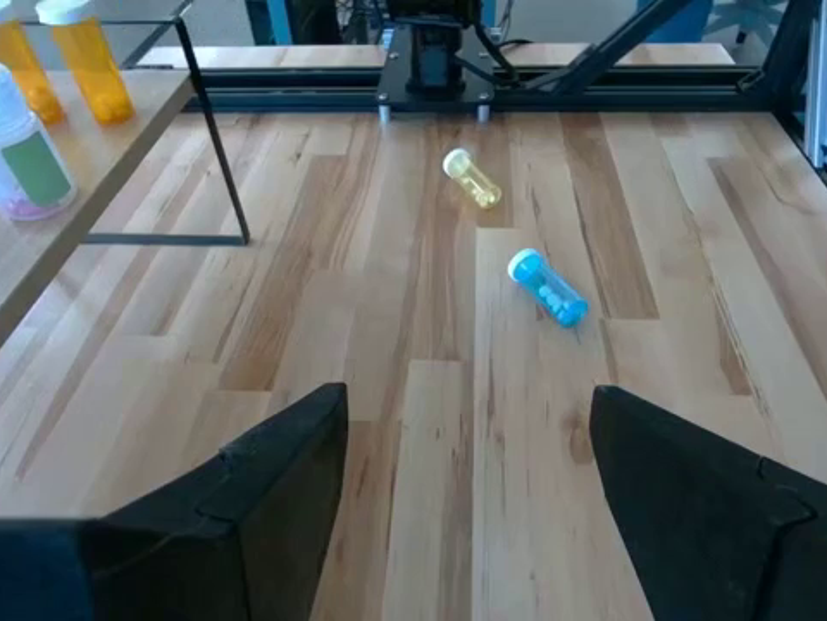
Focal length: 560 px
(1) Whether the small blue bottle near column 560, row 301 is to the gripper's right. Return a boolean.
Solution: true
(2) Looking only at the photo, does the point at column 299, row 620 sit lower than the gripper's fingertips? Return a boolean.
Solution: true
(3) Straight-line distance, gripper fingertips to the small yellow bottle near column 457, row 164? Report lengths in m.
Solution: approximately 0.431 meters
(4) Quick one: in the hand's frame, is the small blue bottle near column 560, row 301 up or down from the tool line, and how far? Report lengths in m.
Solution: down 0.071 meters
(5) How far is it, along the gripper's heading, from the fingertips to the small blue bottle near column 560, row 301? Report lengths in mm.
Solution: approximately 282 millimeters
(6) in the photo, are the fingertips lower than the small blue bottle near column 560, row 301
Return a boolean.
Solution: true
